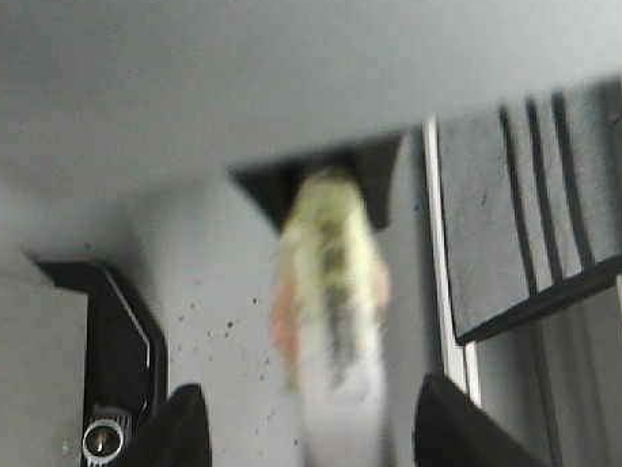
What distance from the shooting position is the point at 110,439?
32.46 inches

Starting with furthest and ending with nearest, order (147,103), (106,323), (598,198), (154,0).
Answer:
(106,323) > (598,198) > (147,103) > (154,0)

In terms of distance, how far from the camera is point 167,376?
40.12 inches

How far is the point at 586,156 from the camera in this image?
1.409 ft

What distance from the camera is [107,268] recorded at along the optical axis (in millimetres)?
968

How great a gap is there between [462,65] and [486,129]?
54.1 cm

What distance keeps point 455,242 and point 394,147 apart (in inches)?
21.43

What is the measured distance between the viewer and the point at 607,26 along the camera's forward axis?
0.069 meters

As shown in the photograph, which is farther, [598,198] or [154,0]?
[598,198]

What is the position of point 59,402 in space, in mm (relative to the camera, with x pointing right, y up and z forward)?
(-294, -197, 779)

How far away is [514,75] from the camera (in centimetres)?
7.4

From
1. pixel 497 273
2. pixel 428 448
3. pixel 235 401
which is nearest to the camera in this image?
pixel 428 448

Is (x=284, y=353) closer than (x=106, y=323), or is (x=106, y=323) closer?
(x=284, y=353)

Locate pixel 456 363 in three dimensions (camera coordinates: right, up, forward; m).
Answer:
(0.147, -0.131, 0.666)

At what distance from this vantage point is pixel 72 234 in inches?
42.40

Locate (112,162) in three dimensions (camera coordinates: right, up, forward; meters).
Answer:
(-0.022, 0.008, 0.074)

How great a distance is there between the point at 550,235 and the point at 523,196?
0.050 m

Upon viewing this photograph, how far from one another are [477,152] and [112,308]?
562 mm

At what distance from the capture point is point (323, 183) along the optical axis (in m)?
0.137

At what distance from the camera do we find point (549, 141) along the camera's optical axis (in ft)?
1.548

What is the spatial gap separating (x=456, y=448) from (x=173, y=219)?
1.049m

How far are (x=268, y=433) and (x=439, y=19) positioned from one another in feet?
3.326

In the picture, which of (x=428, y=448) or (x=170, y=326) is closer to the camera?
(x=428, y=448)
